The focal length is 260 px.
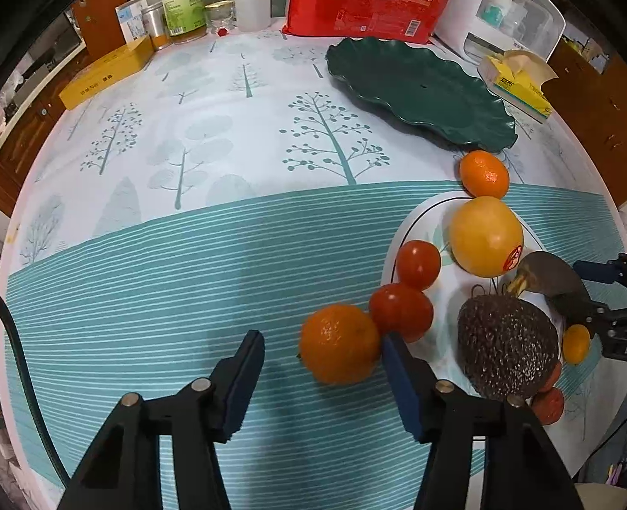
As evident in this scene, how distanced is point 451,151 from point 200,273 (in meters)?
0.238

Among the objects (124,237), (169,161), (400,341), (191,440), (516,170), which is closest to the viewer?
(191,440)

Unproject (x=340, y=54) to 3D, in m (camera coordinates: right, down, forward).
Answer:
(0.030, -0.240, 0.234)

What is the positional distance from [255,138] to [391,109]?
11.6 centimetres

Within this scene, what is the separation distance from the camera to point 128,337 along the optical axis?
12.8 centimetres

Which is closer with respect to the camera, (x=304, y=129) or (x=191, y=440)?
(x=191, y=440)

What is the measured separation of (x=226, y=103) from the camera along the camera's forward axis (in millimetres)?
214

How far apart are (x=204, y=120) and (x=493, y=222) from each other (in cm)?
24.8

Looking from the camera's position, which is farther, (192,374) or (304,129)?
(304,129)

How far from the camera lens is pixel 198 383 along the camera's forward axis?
0.073 metres

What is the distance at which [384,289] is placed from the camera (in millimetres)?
130

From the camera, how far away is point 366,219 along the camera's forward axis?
16.9 cm

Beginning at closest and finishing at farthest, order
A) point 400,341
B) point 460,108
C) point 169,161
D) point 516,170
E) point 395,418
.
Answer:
1. point 400,341
2. point 395,418
3. point 169,161
4. point 516,170
5. point 460,108

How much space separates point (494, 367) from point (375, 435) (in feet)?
0.251

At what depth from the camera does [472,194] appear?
0.187 m

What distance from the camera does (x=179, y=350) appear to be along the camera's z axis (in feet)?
0.423

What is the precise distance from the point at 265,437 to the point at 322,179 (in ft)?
0.564

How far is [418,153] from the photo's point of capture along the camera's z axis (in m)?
0.199

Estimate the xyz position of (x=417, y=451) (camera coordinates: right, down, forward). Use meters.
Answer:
(0.064, 0.119, 0.112)

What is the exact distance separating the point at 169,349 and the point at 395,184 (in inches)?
7.60

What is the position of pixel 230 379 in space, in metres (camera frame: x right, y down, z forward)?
(-0.029, 0.043, 0.077)

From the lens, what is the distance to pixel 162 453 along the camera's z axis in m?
0.101
